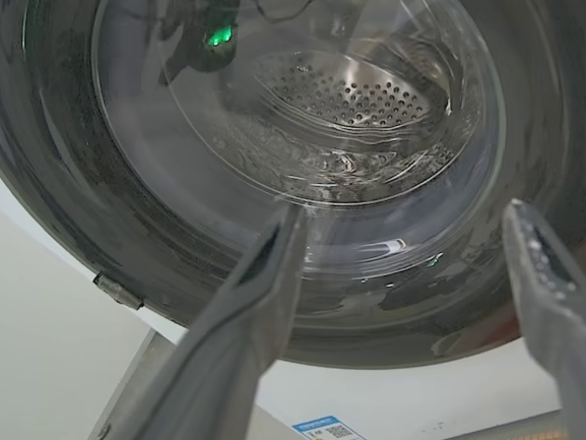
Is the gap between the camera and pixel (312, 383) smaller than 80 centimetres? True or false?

True.

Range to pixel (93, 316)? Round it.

136 centimetres from the camera.

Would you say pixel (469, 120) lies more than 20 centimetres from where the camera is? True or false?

True.

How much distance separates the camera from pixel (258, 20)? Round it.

Its depth is about 37 centimetres.

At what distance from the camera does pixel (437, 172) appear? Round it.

I'd estimate 41 centimetres.

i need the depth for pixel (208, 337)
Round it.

Pixel (208, 337) sits about 9 centimetres away.

